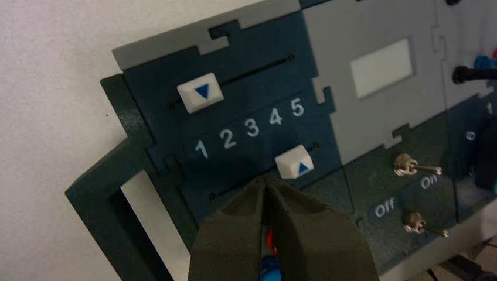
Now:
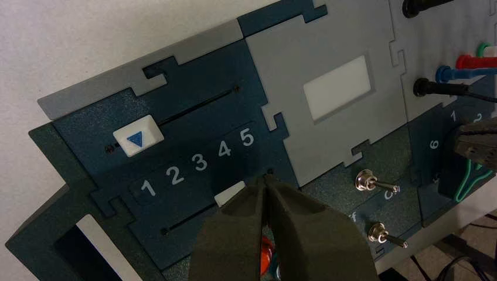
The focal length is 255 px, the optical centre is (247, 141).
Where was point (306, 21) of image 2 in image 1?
[357, 1]
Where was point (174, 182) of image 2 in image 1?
[226, 146]
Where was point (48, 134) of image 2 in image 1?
[118, 84]
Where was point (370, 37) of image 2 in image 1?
[414, 21]
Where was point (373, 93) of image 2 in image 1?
[414, 77]
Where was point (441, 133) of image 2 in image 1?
[477, 125]
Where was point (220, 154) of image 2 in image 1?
[272, 121]
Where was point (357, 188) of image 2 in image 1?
[396, 172]
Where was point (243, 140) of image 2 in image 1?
[294, 109]
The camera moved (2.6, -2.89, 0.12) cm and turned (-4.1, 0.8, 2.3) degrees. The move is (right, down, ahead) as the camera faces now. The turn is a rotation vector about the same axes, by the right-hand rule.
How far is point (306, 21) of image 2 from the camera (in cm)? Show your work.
Match in image 1: (357, 1)
Lens distortion: small
With the camera's turn undone = (357, 1) rotated by (4.1, -0.8, -2.3) degrees = (351, -27)
Parallax in y = -27 − 21 = -48 px
Pixels from centre = -27 − 141 = -168 px
Depth = (focal length × move down − pixels from centre × move ahead) ÷ parallax = (255 × (-2.89) − (-168) × 0.12) ÷ (-48) = (-736.95 − (-20.16)) ÷ (-48) = -716.79 ÷ (-48) = 14.9 cm
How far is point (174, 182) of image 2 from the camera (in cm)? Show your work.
Match in image 1: (226, 146)
Lens distortion: small
With the camera's turn undone = (226, 146) rotated by (4.1, -0.8, -2.3) degrees = (222, 129)
Parallax in y = 129 − 182 = -53 px
Pixels from centre = 129 − 141 = -12 px
Depth = (focal length × move down − pixels from centre × move ahead) ÷ parallax = (255 × (-2.89) − (-12) × 0.12) ÷ (-53) = (-736.95 − (-1.44)) ÷ (-53) = -735.51 ÷ (-53) = 13.9 cm
